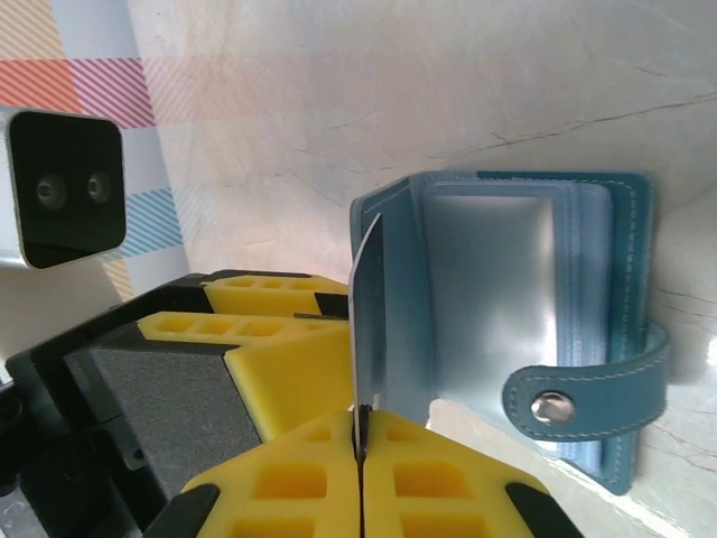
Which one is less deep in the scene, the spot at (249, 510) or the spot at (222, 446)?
spot at (249, 510)

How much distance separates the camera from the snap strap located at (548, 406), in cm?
11.0

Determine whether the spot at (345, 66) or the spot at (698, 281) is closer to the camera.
spot at (698, 281)

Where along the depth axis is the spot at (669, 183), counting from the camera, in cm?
11.1

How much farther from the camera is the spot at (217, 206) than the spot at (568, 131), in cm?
30.7

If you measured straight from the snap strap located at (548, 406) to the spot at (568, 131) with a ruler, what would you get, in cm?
7.9

